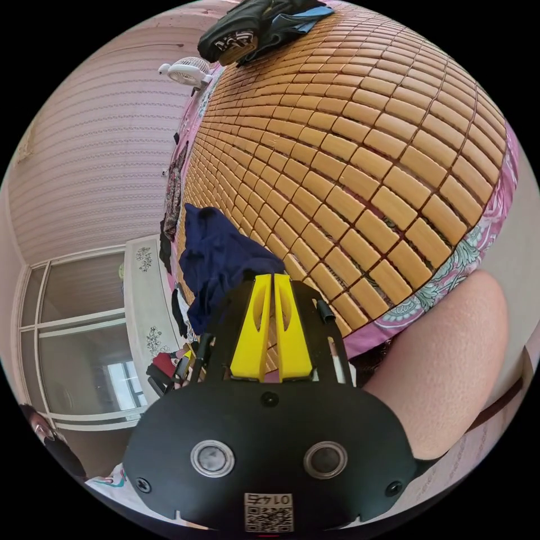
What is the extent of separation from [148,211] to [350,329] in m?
2.014

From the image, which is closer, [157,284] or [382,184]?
[382,184]

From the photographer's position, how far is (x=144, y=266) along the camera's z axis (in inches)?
51.27

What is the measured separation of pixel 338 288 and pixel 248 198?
178 millimetres

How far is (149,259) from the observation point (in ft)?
4.508

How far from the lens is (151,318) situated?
3.518 feet

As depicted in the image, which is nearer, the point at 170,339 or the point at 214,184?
the point at 214,184

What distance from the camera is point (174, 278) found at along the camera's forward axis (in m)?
1.147

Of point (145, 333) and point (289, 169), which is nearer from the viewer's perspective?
point (289, 169)

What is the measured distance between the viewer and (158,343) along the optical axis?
3.209 feet

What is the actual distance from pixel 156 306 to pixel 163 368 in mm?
711

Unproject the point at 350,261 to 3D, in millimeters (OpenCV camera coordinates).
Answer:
(68, -13, 126)

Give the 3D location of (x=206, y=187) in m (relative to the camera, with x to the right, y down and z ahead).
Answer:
(-0.174, -0.237, 0.367)

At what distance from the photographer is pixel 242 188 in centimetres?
22.6

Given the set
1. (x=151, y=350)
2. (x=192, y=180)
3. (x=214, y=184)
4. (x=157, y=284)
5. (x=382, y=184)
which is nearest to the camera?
(x=382, y=184)

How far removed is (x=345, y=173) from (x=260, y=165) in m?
0.130

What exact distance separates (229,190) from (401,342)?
0.333 metres

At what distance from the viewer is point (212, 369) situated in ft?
0.186

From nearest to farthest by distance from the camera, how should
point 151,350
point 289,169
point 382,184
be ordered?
point 382,184 → point 289,169 → point 151,350

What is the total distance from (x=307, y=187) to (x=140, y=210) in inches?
76.19

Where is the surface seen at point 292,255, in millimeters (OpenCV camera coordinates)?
(24, -24, 178)

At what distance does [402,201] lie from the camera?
0.083m

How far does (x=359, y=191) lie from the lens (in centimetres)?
10.7
